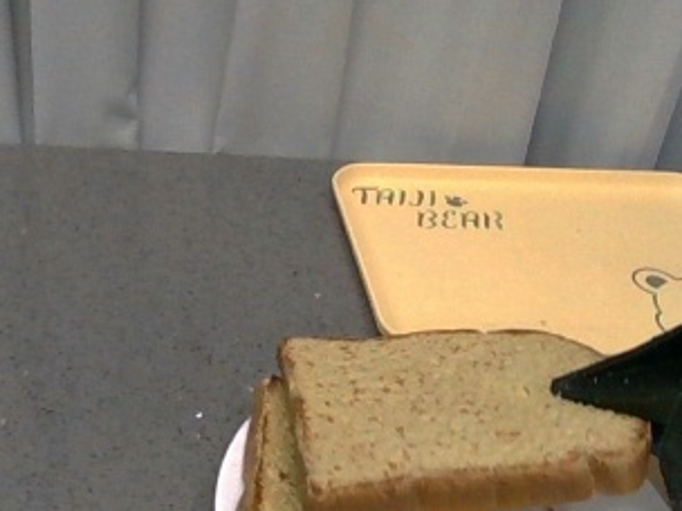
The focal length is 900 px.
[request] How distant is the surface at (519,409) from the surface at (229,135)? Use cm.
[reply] 40.4
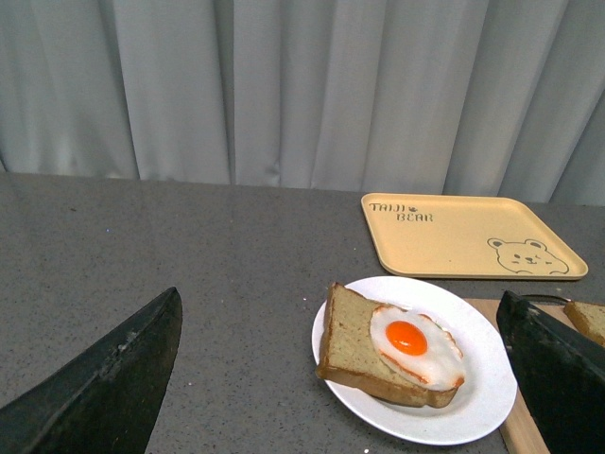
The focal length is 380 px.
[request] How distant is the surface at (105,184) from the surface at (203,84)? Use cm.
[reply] 27.6
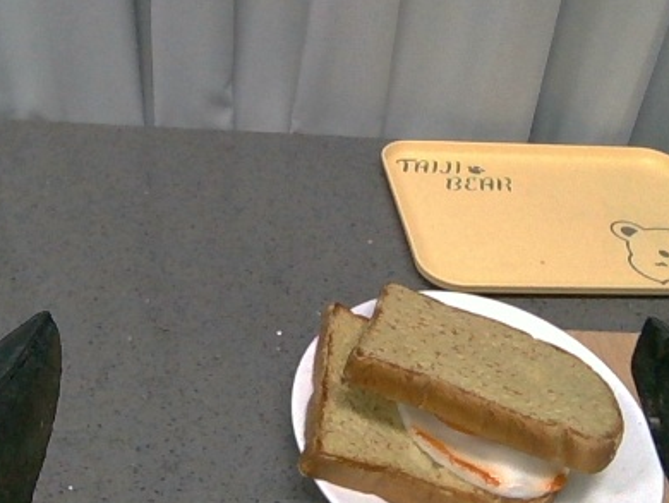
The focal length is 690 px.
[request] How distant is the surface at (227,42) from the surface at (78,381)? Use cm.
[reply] 37.8
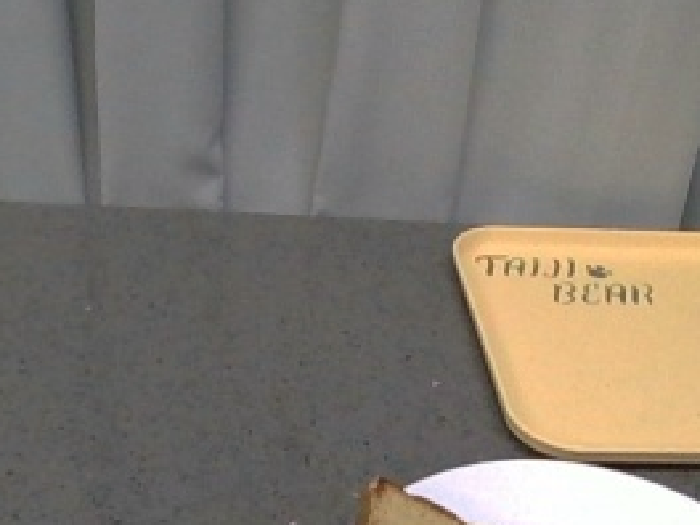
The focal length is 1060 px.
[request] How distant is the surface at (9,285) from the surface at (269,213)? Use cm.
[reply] 19.4
